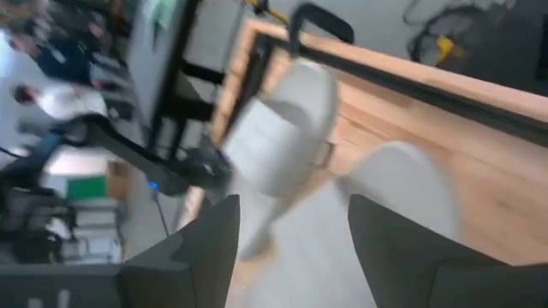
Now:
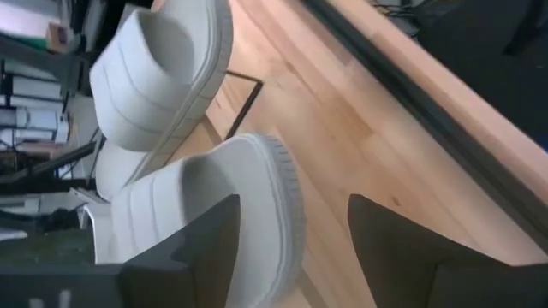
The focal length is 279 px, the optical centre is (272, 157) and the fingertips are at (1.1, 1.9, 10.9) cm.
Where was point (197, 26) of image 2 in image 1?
[310, 96]
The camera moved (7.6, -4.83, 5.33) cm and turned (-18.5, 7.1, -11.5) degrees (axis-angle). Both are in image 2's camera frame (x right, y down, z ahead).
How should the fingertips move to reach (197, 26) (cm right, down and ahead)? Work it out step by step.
Match in image 1: (310, 96)
Lens distortion: small
Without the rotation = (310, 96) rotated by (18.5, -7.1, 11.5) degrees = (300, -1)
Parallax in x = 300 - 197 = 103 px
Pixels from centre = 300 - 272 = 28 px
Depth = (focal length · move right - pixels from centre · move ahead) / parallax = (279 · 7.6 - 28 · 5.33) / 103 = (2120.4 - 149.24) / 103 = 1971.16 / 103 = 19.1 cm
Right of the camera = (x - centre x) · depth / focal length = (197 - 272) · 19.1 / 279 = -5.1 cm
Down from the camera = (y - centre y) · depth / focal length = (26 - 157) · 19.1 / 279 = -9.0 cm
From the fingertips = (right, down, depth) - fingertips = (-5.1, -9.0, 19.1) - (1.1, 1.9, 10.9) = (-6.2, -10.9, 8.2) cm
Between the fingers? no
